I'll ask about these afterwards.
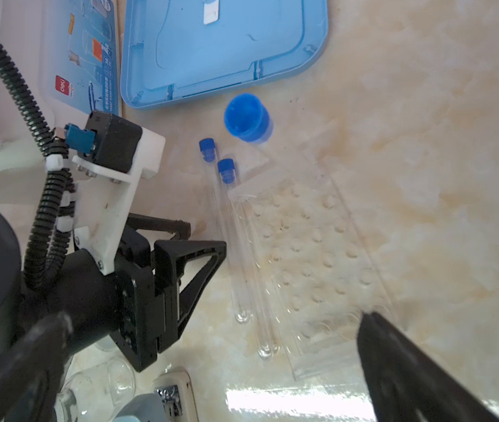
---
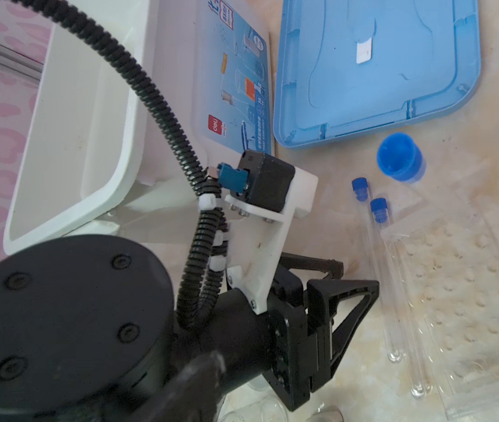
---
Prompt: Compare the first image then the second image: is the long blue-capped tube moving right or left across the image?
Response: right

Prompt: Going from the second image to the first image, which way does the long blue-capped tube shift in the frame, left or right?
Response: left

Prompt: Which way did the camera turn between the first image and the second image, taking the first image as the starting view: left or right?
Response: left

